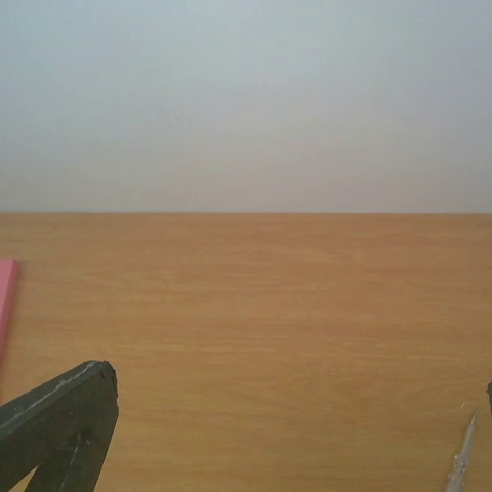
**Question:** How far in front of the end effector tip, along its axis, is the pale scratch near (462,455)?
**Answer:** 18.0 centimeters

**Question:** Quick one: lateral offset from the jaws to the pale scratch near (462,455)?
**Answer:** right: 14.9 centimeters

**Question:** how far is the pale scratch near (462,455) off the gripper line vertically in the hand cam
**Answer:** down: 27.0 centimeters

